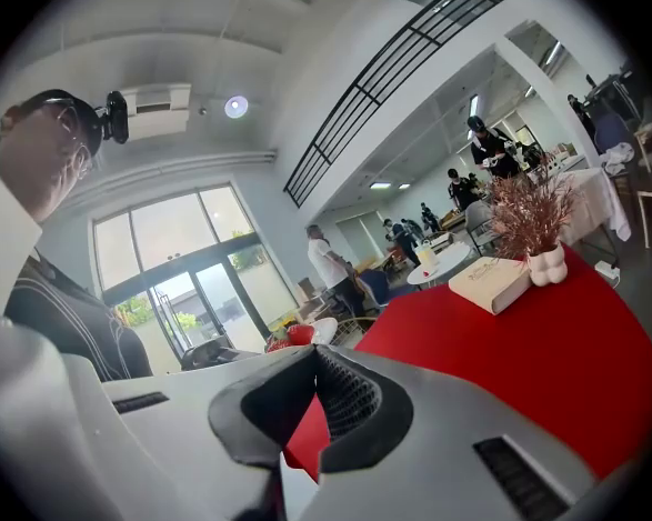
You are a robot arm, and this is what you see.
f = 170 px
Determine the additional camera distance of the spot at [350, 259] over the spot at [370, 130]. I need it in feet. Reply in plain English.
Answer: By about 7.9 ft.
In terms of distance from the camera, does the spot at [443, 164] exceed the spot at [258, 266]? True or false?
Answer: true
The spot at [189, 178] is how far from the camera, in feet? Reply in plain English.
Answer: 10.0 ft, roughly.
